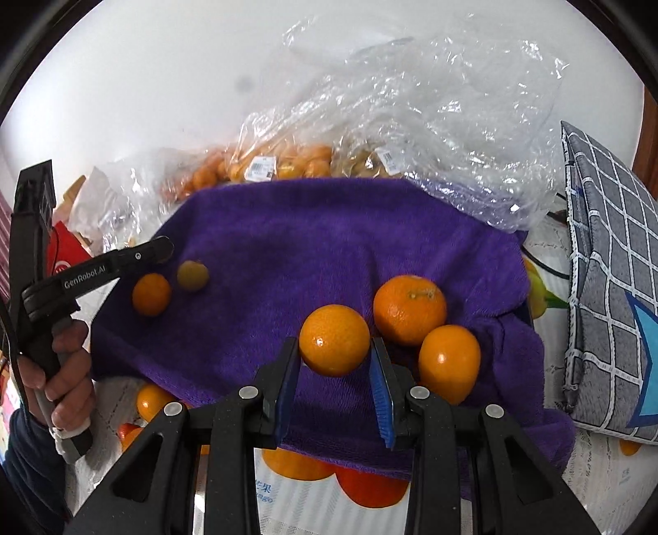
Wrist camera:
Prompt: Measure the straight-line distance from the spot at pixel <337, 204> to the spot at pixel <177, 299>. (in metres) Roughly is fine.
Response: 0.17 metres

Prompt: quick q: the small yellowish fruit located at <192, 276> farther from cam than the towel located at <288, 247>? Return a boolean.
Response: false

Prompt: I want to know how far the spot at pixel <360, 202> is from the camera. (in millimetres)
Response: 222 millimetres

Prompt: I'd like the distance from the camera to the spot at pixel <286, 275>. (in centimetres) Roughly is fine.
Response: 20 centimetres

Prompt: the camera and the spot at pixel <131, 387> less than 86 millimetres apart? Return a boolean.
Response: false

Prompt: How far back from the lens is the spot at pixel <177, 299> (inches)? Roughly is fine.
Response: 8 inches

